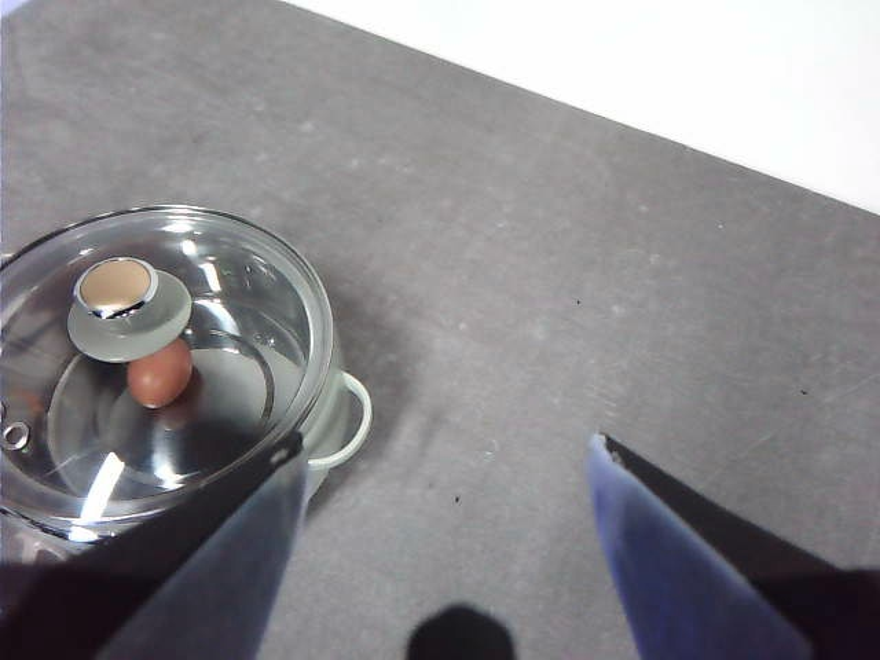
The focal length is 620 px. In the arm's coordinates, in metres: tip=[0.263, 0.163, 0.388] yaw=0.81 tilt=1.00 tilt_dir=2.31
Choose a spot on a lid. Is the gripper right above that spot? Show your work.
Lid: at (96, 461)
Going straight down, the gripper lands: below the picture
Gap right in the picture ≈ -0.216 m
Gap up in the picture ≈ 0.127 m
Picture right, in the arm's axes = (cos(yaw), sin(yaw)) = (cos(0.81), sin(0.81)) = (0.689, 0.724)
Picture up, in the arm's axes = (-sin(yaw), cos(yaw)) = (-0.724, 0.689)
Move = gap right × picture right + gap up × picture up = -0.216 × (0.689, 0.724) + 0.127 × (-0.724, 0.689) = (-0.241, -0.069) m
Goal = tip + move = (0.263, 0.163) + (-0.241, -0.069) = (0.022, 0.094) m
Length of the move = √((-0.241)² + (-0.069)²) = 0.251 m
Lined up (within 0.02 m)? 0.251 ≥ 0.02, so no
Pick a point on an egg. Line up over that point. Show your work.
Egg: at (160, 374)
Going straight down, the gripper lands: below the picture
Gap right in the picture ≈ -0.175 m
Gap up in the picture ≈ 0.176 m
Picture right, in the arm's axes = (cos(yaw), sin(yaw)) = (cos(0.81), sin(0.81)) = (0.689, 0.724)
Picture up, in the arm's axes = (-sin(yaw), cos(yaw)) = (-0.724, 0.689)
Move = gap right × picture right + gap up × picture up = -0.175 × (0.689, 0.724) + 0.176 × (-0.724, 0.689) = (-0.248, -0.005) m
Goal = tip + move = (0.263, 0.163) + (-0.248, -0.005) = (0.015, 0.158) m
Length of the move = √((-0.248)² + (-0.005)²) = 0.248 m
Lined up before moving (within 0.02 m)? 0.248 ≥ 0.02, so no
